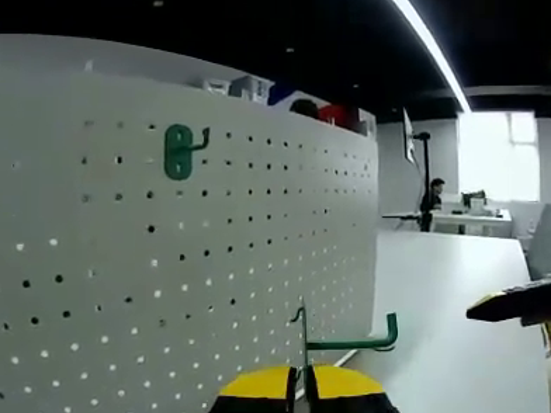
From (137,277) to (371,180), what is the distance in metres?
0.397

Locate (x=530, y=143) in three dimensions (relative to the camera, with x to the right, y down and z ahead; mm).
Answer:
(4526, -1238, 3788)

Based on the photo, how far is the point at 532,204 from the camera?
3761mm

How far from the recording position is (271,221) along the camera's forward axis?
0.310 m

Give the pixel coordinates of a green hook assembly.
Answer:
[347, 344]

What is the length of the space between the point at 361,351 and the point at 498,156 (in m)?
5.439

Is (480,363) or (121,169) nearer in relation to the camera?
(121,169)

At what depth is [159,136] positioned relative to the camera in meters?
0.215

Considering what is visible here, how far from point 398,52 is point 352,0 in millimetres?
1264

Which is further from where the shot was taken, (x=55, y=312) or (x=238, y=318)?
(x=238, y=318)

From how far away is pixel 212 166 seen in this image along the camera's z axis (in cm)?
25.4

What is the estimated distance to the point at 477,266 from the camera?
3.067 ft

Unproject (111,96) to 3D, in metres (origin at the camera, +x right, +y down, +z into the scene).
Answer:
(-0.120, -0.082, 0.183)

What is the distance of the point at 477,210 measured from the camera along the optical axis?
3.182m

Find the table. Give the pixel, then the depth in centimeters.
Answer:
(468, 221), 284.6 centimeters

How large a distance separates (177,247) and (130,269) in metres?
0.045

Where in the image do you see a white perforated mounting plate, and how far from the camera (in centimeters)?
(96,291), 17.9 centimeters

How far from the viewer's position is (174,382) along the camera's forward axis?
0.726ft

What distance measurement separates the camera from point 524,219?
150.57 inches

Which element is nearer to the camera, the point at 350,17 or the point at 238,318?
the point at 238,318
